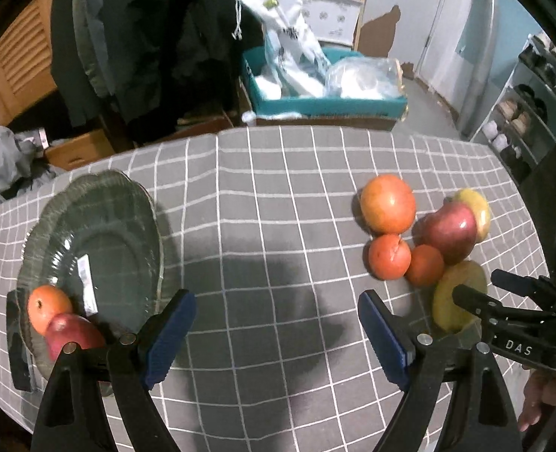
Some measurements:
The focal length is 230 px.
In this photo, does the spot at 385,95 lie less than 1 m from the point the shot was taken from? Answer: yes
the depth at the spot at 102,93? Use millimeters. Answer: 349 mm
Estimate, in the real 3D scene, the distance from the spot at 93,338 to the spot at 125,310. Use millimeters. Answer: 50 mm
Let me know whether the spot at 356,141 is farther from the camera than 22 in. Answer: no
